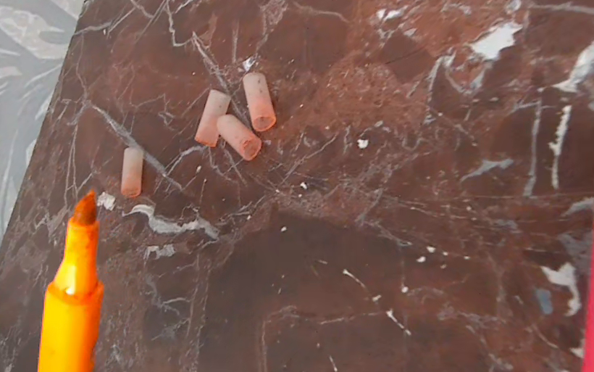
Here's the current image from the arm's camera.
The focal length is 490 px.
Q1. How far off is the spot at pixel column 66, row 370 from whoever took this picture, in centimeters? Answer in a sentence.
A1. The camera is separated from the spot at pixel column 66, row 370 by 13.6 cm.

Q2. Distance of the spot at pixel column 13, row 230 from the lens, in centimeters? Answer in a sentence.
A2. The depth of the spot at pixel column 13, row 230 is 55.0 cm.

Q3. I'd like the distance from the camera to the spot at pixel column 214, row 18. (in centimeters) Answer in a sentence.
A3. The spot at pixel column 214, row 18 is at a depth of 39.1 cm.

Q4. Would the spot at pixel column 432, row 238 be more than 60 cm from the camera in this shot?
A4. no

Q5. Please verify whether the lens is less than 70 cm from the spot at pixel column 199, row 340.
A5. yes

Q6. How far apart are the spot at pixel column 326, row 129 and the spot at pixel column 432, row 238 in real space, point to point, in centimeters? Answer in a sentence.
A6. The segment joining the spot at pixel column 326, row 129 and the spot at pixel column 432, row 238 has a length of 8.8 cm.

